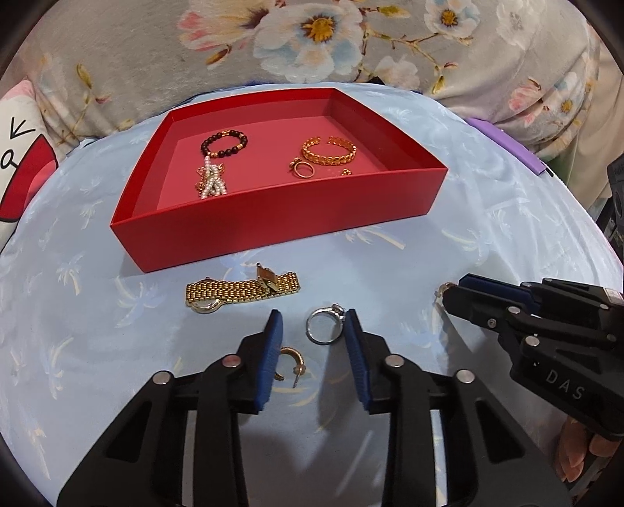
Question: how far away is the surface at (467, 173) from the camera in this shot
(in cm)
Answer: The camera is 26.6 cm from the surface at (467, 173).

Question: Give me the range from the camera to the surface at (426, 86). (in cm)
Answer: I'd say 45.0 cm.

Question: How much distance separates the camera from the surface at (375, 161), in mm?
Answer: The surface at (375, 161) sits about 245 mm away.

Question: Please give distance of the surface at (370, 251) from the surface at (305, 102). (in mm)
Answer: Around 263 mm.

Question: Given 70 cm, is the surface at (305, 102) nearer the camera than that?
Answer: Yes

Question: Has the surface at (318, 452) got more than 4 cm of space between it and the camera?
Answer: Yes

